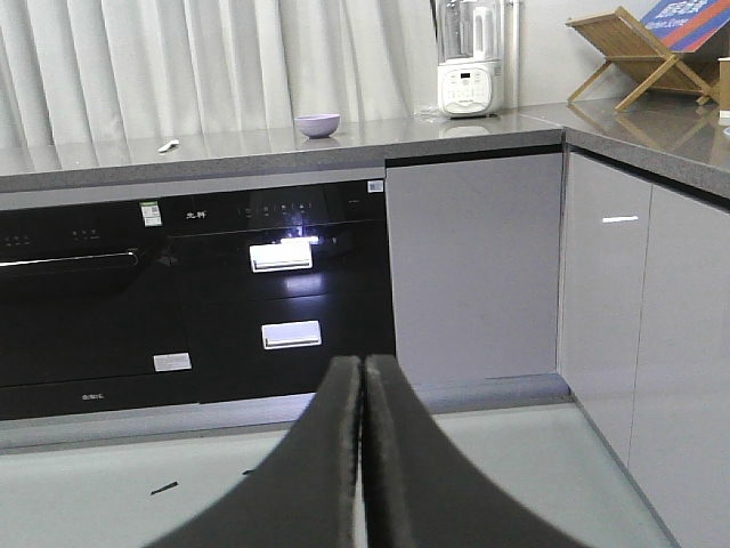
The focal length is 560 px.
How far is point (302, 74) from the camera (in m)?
2.01
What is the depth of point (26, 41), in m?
1.95
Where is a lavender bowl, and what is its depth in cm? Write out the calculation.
Location: (315, 126)
Endpoints: (295, 126), (337, 126)
Size in the image = 337 - 295 = 42 px
True size ~ 11.8 cm
Depth = focal length * true size / size in the image = 560 * 11.8 / 42 = 157.3 cm
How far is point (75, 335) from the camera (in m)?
1.57
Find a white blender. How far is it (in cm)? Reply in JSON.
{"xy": [470, 25], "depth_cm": 179.0}
